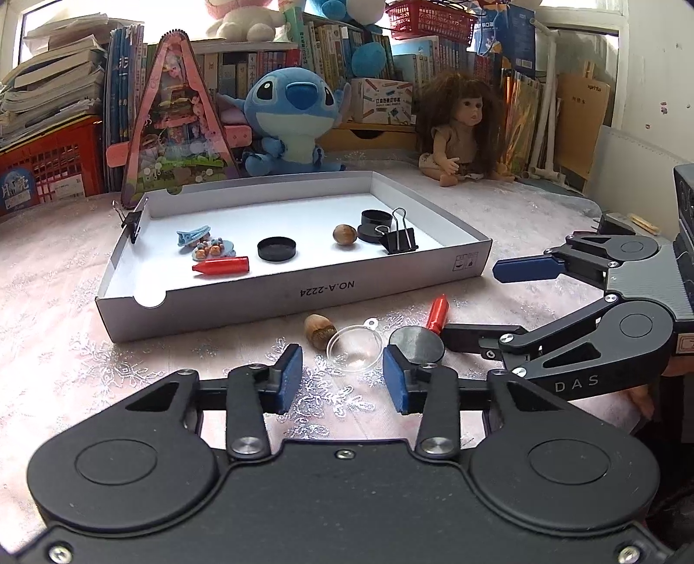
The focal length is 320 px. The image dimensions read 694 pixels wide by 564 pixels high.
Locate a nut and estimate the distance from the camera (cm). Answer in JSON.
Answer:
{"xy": [345, 235], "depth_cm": 28.9}

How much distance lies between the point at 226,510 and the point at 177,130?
46.7 cm

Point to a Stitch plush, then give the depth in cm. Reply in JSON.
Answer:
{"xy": [289, 122], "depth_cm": 42.8}

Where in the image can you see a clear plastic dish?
[354,347]

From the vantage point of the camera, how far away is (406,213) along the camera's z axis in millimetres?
369

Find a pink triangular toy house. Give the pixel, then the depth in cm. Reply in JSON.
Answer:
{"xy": [174, 126], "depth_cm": 37.3}

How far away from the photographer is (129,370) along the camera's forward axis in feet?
0.494

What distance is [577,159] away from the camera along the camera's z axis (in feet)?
2.187

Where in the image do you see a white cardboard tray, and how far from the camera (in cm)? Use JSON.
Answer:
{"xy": [243, 300], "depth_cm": 18.7}

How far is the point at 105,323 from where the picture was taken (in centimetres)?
15.6

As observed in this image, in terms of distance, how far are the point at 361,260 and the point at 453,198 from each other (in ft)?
1.029

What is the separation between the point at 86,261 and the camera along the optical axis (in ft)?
0.786

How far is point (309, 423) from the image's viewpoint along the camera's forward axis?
140 mm

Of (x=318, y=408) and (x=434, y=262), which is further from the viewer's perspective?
(x=434, y=262)

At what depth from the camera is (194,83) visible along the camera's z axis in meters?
0.343

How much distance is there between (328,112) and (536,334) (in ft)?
1.423

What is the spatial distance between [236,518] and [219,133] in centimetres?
45.4

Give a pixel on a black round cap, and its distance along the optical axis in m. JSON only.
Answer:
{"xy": [417, 345], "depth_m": 0.171}

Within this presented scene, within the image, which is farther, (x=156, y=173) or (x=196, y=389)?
(x=156, y=173)

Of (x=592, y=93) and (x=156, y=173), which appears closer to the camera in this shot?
(x=156, y=173)

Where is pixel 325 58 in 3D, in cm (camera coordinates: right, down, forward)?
(-3.8, -43.3, 55.2)

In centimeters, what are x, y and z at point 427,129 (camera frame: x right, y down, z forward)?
(16.3, -28.4, 58.5)

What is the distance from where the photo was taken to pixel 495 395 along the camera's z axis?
0.263 ft
